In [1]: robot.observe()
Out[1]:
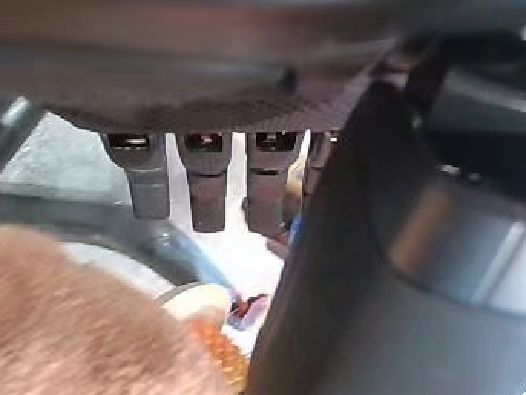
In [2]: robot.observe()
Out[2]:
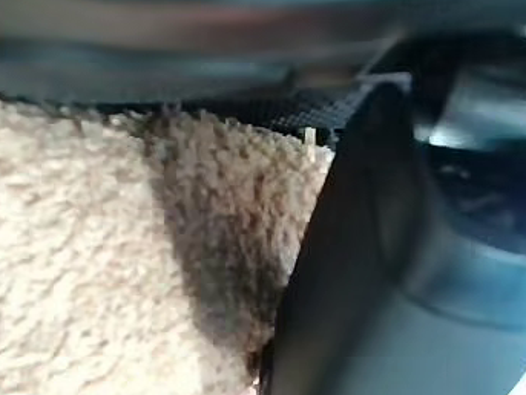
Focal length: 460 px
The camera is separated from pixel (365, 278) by 6.2 cm.
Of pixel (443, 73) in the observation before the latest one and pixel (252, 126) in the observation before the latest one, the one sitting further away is pixel (252, 126) in the observation before the latest one.
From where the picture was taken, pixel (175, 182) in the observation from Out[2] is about 8.1 cm away.
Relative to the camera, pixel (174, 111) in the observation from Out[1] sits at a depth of 7.8 cm.
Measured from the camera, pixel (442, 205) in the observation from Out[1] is 5.6 cm away.
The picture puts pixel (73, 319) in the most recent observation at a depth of 7.5 cm.
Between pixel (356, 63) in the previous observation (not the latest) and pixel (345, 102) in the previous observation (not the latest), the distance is 1.3 cm.
